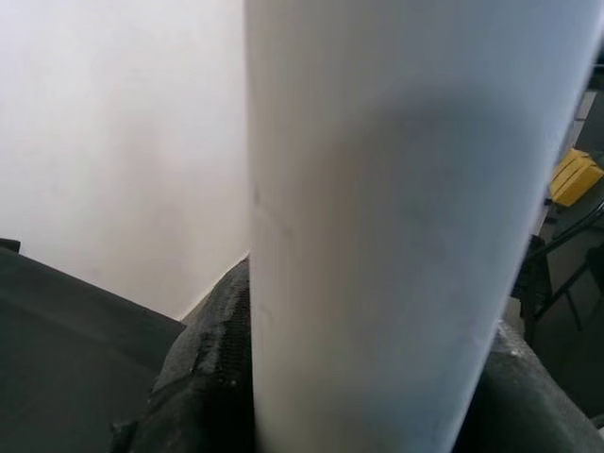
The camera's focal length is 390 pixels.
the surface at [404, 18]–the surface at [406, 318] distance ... 4.2 cm
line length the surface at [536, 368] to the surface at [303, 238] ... 4.6 cm
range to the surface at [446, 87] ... 5.0 cm
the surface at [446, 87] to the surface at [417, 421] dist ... 5.0 cm
